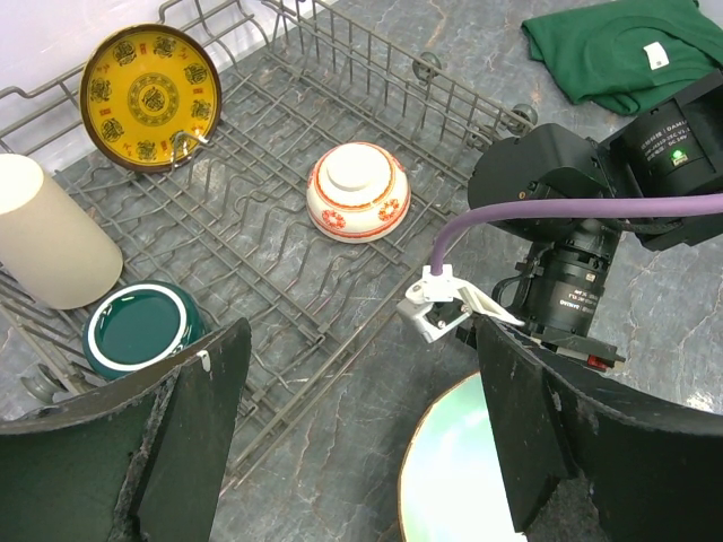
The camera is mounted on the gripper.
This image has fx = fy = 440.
(1) If this image were displayed mirrored, would the tall beige cup show up on the right or left half?
Solution: right
(2) Between the tall beige cup and the image centre, which has the smaller pixel x-coordinate, the object or the centre?
Solution: the object
